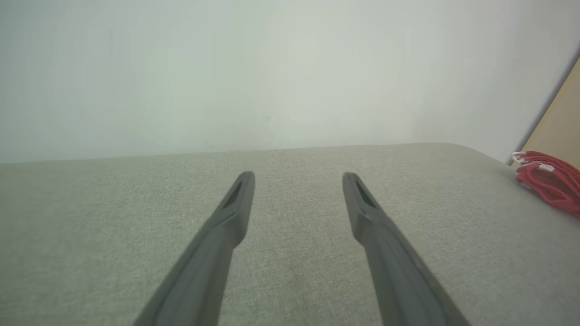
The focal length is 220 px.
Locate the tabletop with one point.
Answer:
(290, 271)

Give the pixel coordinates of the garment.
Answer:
(545,181)

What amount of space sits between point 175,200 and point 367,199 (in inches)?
7.23

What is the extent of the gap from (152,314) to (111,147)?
0.49m

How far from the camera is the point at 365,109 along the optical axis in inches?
23.83

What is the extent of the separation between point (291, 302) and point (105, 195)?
0.636ft

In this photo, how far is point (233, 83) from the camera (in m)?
0.45

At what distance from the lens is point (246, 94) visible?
468mm

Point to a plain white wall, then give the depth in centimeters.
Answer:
(272, 68), 46.3 centimeters

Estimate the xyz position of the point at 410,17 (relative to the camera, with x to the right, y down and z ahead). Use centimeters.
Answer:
(29.9, -38.5, 52.6)

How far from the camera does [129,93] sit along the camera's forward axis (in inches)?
15.36

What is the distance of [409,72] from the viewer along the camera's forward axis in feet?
1.98

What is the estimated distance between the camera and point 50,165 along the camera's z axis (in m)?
0.24

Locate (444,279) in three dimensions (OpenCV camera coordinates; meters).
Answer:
(0.124, 0.085, 0.172)

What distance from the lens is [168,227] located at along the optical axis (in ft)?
0.58

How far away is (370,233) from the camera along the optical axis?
0.08 m

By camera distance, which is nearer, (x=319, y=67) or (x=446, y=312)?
(x=446, y=312)

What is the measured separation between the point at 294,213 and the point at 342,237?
4.9cm

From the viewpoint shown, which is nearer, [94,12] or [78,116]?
[94,12]

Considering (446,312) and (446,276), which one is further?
(446,276)
